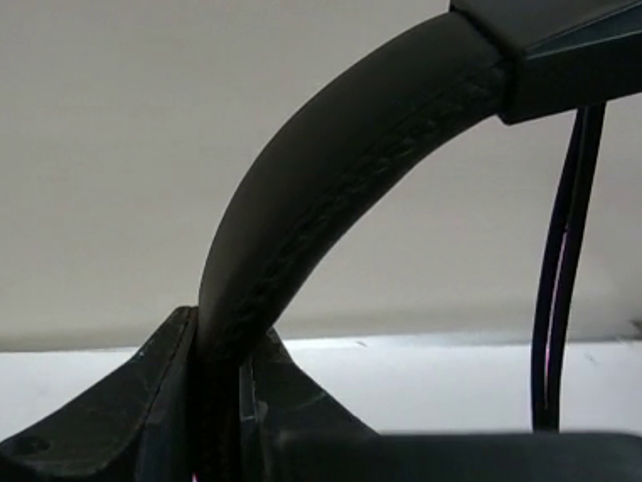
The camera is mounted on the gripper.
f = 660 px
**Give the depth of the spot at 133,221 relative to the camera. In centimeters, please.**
Looks like 56.5 centimeters.

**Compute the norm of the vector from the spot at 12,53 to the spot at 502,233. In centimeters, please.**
Around 51.4 centimeters.

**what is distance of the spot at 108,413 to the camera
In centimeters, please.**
About 8.3 centimeters from the camera.

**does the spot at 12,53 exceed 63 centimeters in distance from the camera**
no

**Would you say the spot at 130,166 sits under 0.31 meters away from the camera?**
no

